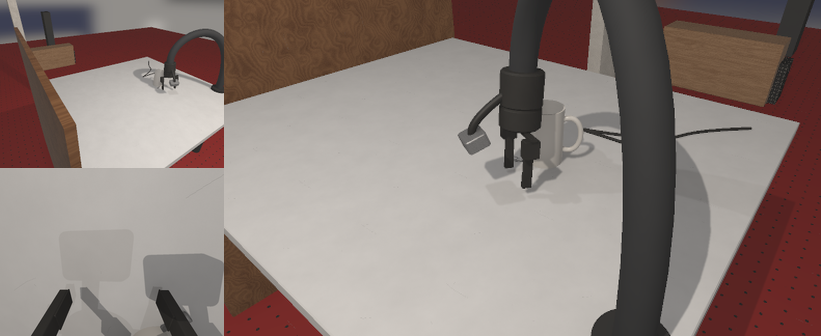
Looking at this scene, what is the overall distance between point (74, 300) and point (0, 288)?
93 millimetres

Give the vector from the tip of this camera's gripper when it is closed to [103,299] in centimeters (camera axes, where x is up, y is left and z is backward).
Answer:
(-1.2, 1.0, -1.9)

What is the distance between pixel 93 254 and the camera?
0.09 meters

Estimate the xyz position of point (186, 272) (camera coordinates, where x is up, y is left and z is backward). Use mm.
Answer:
(-18, -64, -88)

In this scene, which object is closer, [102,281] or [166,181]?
[166,181]

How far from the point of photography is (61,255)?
0.323 feet

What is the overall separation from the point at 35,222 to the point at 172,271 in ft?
0.42

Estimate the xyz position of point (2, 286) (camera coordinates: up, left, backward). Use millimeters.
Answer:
(-40, 130, -122)

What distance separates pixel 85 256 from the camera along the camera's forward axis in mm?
95

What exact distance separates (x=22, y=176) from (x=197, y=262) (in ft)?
0.51

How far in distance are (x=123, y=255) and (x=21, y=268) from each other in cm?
10.9

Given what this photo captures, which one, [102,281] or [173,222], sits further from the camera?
[102,281]

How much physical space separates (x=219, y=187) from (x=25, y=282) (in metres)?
0.19

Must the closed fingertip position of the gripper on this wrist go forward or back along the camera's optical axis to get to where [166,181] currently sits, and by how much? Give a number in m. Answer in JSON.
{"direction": "back", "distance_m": 0.021}

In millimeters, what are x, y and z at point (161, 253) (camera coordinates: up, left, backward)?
(-1, -41, -86)

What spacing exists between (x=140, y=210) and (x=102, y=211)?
29 millimetres

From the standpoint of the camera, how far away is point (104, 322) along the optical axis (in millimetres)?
120

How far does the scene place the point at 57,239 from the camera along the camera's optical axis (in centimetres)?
9.3

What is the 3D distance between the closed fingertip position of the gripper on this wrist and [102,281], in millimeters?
19

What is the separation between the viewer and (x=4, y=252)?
0.346ft

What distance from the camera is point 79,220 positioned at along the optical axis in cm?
8.5

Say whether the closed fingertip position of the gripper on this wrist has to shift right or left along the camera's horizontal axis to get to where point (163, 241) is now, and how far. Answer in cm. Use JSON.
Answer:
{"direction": "right", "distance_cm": 3.9}

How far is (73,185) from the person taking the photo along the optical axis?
7.7 centimetres

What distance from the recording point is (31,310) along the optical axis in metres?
0.13
